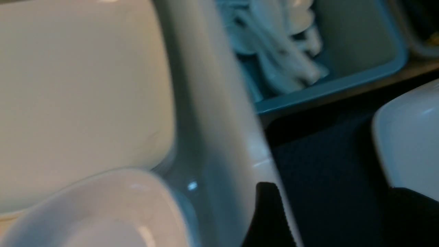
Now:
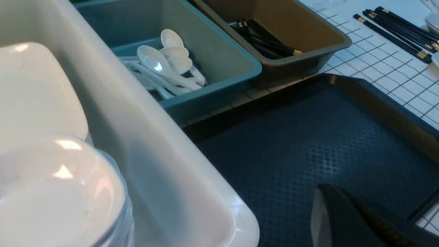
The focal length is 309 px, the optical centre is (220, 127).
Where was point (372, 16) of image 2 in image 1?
out of view
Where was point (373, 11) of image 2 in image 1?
out of view
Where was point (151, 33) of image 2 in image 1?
out of view
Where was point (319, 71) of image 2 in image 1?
out of view
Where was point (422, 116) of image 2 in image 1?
out of view
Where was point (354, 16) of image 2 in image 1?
out of view
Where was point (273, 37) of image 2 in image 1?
out of view
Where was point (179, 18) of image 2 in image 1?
out of view
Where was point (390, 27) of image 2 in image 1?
out of view
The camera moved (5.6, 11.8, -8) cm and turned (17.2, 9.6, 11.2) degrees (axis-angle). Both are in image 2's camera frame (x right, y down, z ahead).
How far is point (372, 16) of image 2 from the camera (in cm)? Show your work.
Same point in image 1: out of view, so can't triangulate
Depth: about 89.2 cm
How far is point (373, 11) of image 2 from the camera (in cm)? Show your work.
Same point in image 1: out of view, so can't triangulate
Depth: about 93.4 cm
